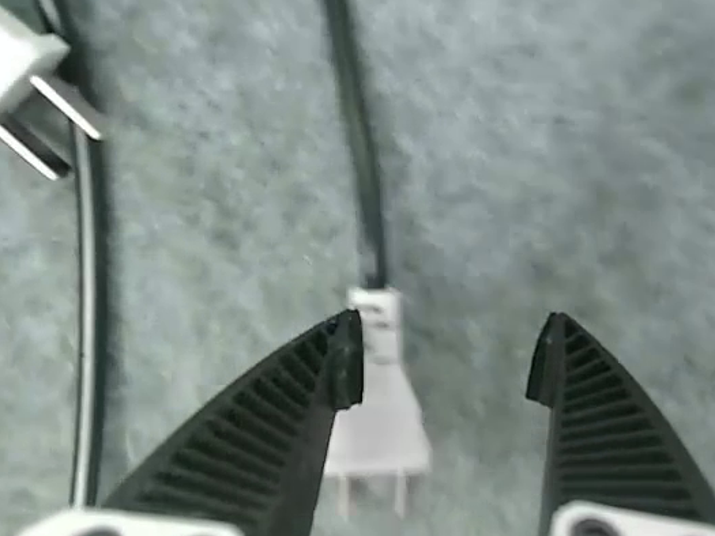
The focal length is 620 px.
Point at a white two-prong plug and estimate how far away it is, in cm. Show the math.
Location: (377, 437)
Opposite edges: (377, 290), (377, 476)
Apparent size = 476 - 290 = 186 px
True size ≈ 4.5 cm
Depth = focal length · true size / apparent size = 620 · 4.5 / 186 = 15.0 cm
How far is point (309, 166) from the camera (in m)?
0.138
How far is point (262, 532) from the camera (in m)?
0.077
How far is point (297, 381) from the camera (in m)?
0.107
